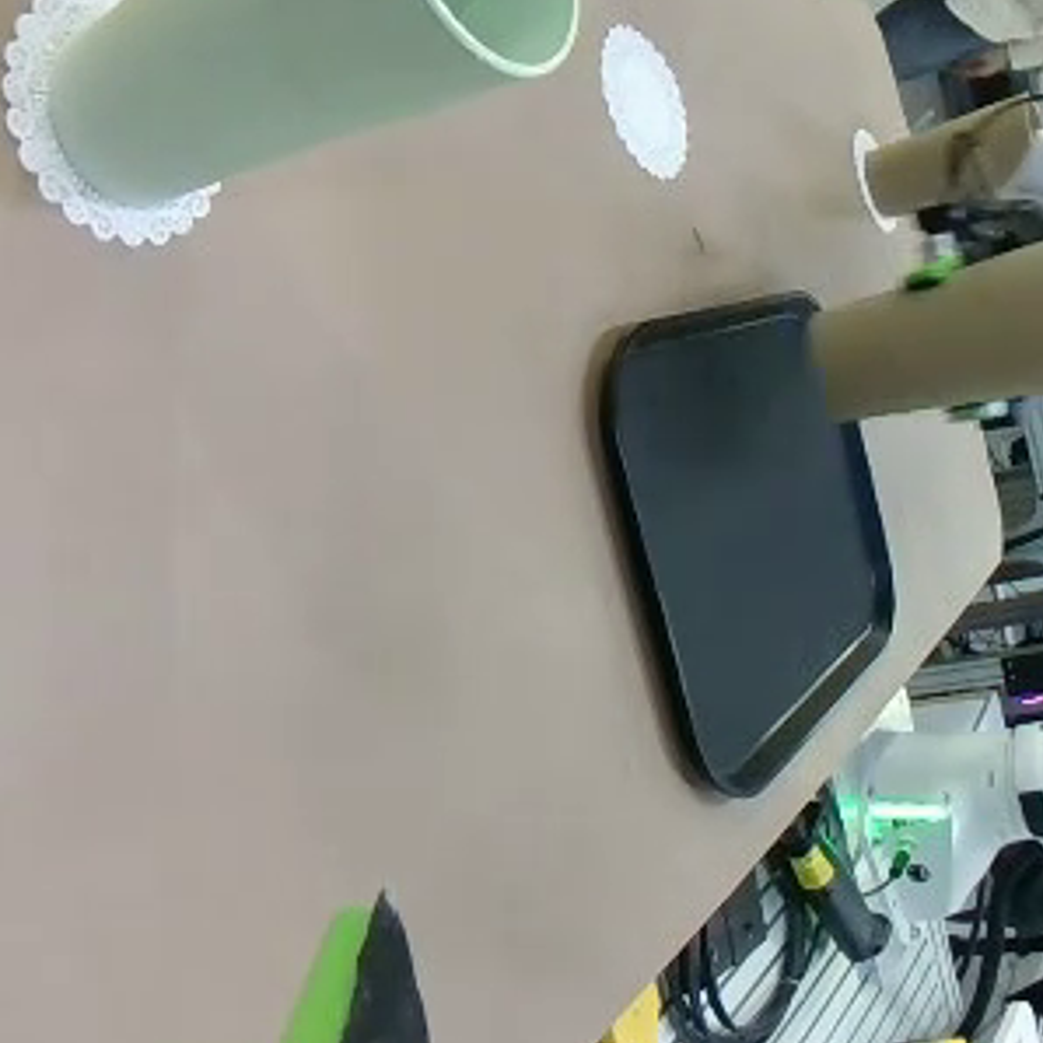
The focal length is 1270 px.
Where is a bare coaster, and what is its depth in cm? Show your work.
Location: (649, 99)
Endpoints: (616, 26), (673, 177)
Size in the image = sqrt((673 - 616)^2 + (177 - 26)^2) = 161 px
Physical size ≈ 9.8 cm
Distance from the camera = focal length * physical size / size in the image = 1270 * 9.8 / 161 = 77.3 cm
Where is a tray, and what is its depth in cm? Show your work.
Location: (750, 533)
Endpoints: (698, 313), (804, 737)
Size in the image = sqrt((804 - 698)^2 + (737 - 313)^2) = 437 px
Physical size ≈ 26.5 cm
Distance from the camera = focal length * physical size / size in the image = 1270 * 26.5 / 437 = 77.0 cm
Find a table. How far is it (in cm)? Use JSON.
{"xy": [120, 561], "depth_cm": 36.1}
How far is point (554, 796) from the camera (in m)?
0.538
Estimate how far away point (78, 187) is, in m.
0.367
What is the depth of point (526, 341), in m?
0.585
